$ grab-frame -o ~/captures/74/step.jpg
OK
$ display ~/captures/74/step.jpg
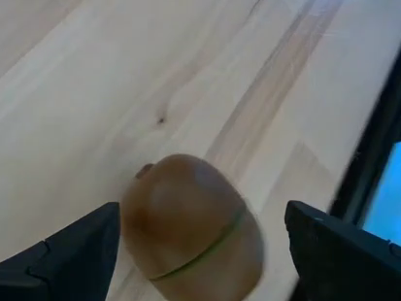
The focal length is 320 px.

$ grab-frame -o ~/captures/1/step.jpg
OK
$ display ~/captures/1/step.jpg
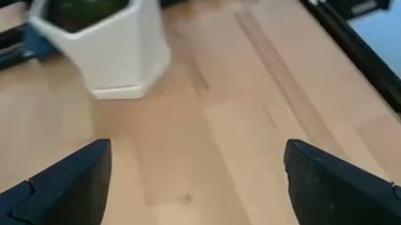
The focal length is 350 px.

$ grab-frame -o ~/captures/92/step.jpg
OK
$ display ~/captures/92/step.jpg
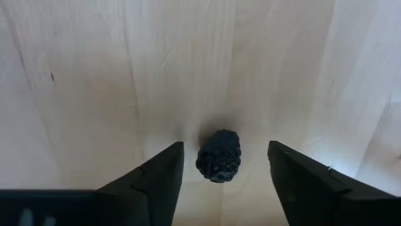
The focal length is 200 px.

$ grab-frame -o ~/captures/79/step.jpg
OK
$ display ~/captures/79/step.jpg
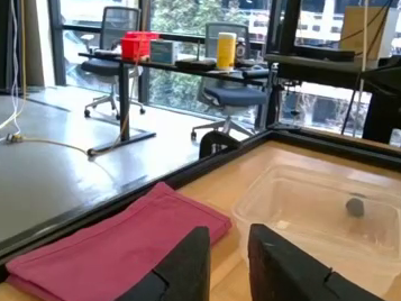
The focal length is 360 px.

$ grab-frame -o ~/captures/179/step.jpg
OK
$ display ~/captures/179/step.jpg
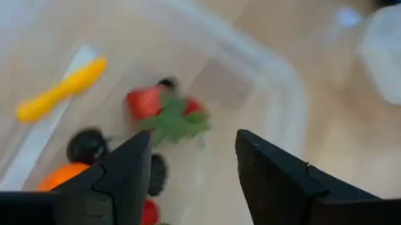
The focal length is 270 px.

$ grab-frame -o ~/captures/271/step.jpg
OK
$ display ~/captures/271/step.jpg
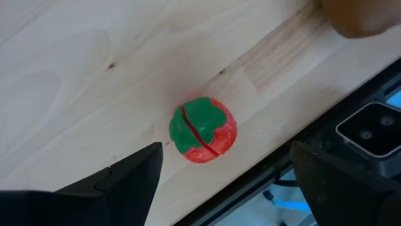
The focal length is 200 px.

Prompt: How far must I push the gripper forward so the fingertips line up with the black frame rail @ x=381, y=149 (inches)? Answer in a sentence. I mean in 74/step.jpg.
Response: Ignoring sideways offset, the black frame rail @ x=381, y=149 is ahead of the fingertips along the approach axis by 4.7 in.

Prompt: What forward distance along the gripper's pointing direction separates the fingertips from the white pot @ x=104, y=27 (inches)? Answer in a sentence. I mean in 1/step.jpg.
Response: The approach-axis offset between the TCP and the white pot @ x=104, y=27 is 10.6 in.

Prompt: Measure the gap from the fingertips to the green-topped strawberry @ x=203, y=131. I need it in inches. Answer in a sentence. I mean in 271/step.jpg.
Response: The gap from the gripper tips to the green-topped strawberry @ x=203, y=131 is around 0.6 in.

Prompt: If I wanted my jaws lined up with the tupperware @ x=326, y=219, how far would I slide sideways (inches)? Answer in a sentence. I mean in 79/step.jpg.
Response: The off-center distance of the tupperware @ x=326, y=219 from the gripper centerline is 6.1 in right.

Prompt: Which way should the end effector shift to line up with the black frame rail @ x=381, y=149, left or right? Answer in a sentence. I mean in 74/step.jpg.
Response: Relative to the gripper, the black frame rail @ x=381, y=149 is on the right.

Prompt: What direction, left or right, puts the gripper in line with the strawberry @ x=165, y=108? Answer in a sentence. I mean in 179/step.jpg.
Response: Relative to my fingers, the strawberry @ x=165, y=108 is on my left.

